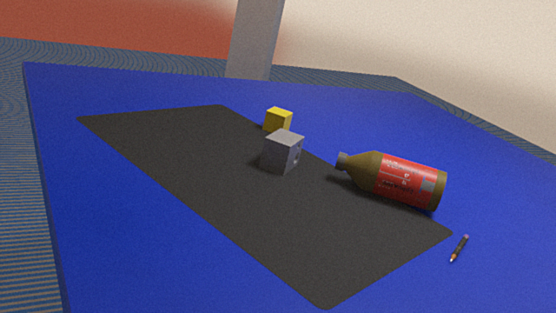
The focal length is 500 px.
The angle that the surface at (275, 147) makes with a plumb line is 1°.
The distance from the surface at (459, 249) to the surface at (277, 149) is 30.5 centimetres.
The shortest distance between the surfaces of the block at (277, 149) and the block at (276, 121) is 10.4 centimetres.
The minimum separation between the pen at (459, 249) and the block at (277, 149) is 27.8 centimetres.
